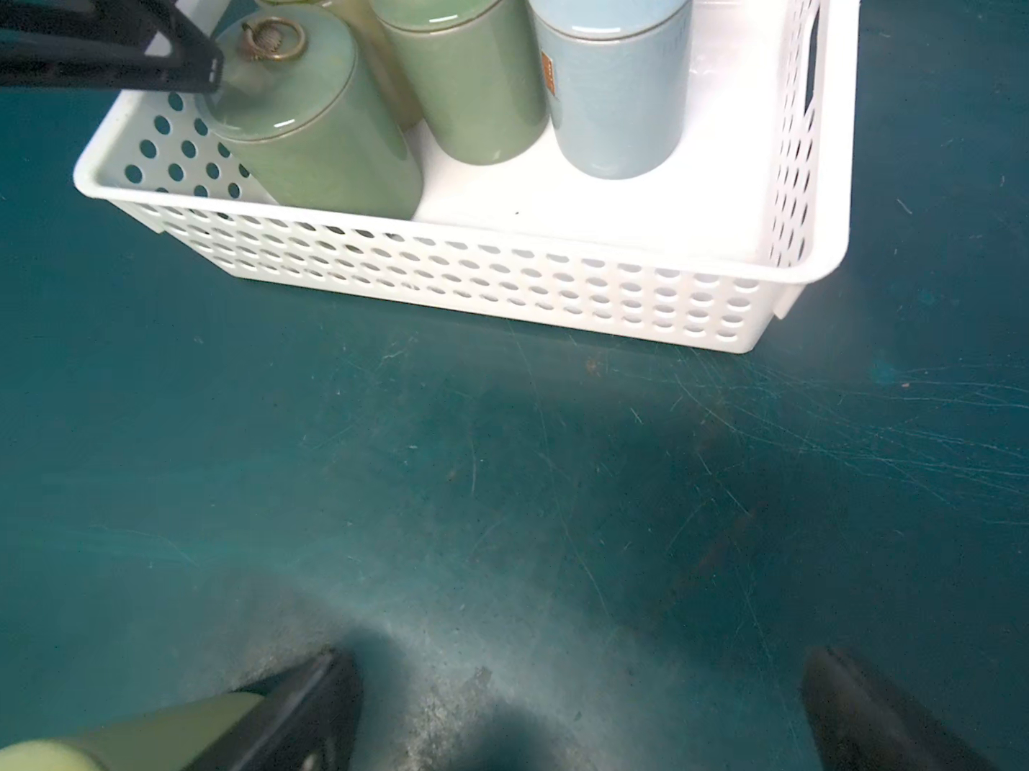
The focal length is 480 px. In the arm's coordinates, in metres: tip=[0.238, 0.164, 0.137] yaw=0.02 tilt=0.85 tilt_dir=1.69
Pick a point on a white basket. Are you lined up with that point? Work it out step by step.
White basket: at (666, 283)
Where the gripper would land if it went straight down: (606, 651)
Offset right in the picture ≈ 0.031 m
Offset up in the picture ≈ 0.133 m
Picture right, in the arm's axes = (cos(yaw), sin(yaw)) = (cos(0.02), sin(0.02)) = (1.000, 0.020)
Picture up, in the arm's axes = (-sin(yaw), cos(yaw)) = (-0.020, 1.000)
Move = offset right × picture right + offset up × picture up = 0.031 × (1.000, 0.020) + 0.133 × (-0.020, 1.000) = (0.028, 0.134) m
Goal = tip + move = (0.238, 0.164) + (0.028, 0.134) = (0.266, 0.298) m
Length of the move = √(0.028² + 0.134²) = 0.137 m
Lined up (within 0.02 m)? 0.137 ≥ 0.02, so no
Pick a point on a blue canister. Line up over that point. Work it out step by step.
Blue canister: at (618, 46)
Where the gripper would land if it went straight down: (606, 651)
Offset right in the picture ≈ 0.015 m
Offset up in the picture ≈ 0.237 m
Picture right, in the arm's axes = (cos(yaw), sin(yaw)) = (cos(0.02), sin(0.02)) = (1.000, 0.020)
Picture up, in the arm's axes = (-sin(yaw), cos(yaw)) = (-0.020, 1.000)
Move = offset right × picture right + offset up × picture up = 0.015 × (1.000, 0.020) + 0.237 × (-0.020, 1.000) = (0.010, 0.237) m
Goal = tip + move = (0.238, 0.164) + (0.010, 0.237) = (0.248, 0.401) m
Length of the move = √(0.010² + 0.237²) = 0.237 m
Lined up before moving (within 0.02 m)? 0.237 ≥ 0.02, so no
